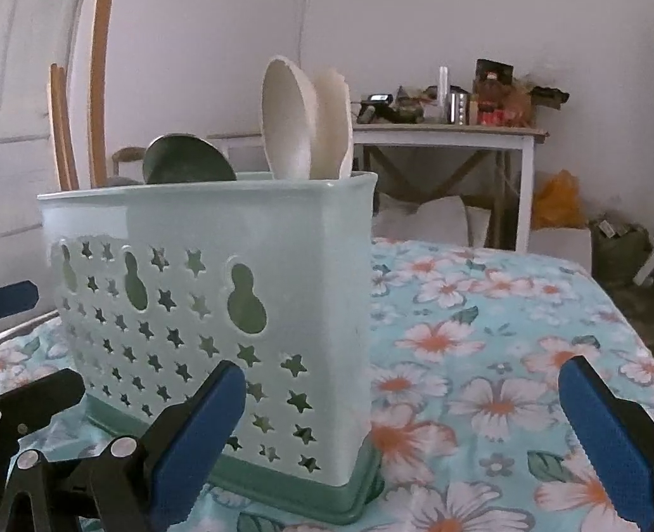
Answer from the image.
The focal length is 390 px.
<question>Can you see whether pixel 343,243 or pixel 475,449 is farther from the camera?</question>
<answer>Pixel 475,449</answer>
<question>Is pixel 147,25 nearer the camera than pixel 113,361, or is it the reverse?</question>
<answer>Pixel 113,361</answer>
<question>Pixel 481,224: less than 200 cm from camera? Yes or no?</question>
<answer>Yes</answer>
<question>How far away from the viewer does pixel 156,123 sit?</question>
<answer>Approximately 178 cm</answer>
